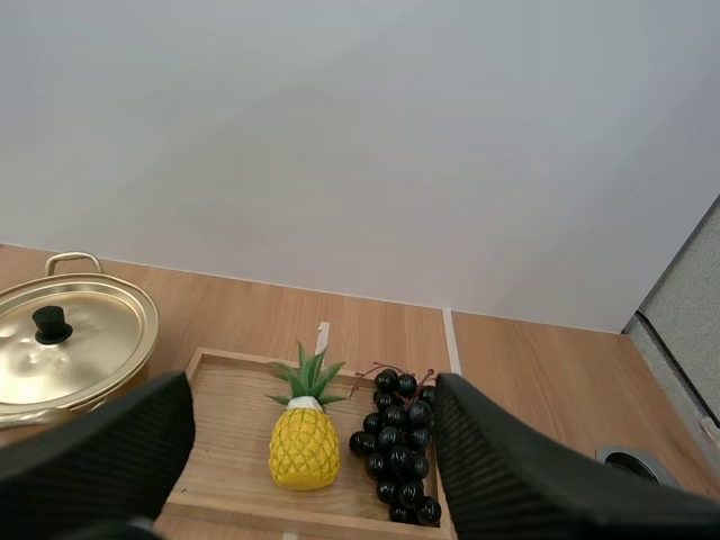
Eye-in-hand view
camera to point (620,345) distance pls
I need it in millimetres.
Maybe 604 mm.
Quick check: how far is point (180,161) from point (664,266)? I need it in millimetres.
I'd say 610 mm.
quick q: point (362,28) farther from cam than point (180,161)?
No
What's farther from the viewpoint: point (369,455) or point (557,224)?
Looks like point (557,224).
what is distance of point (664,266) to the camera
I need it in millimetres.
I'd say 555 mm.
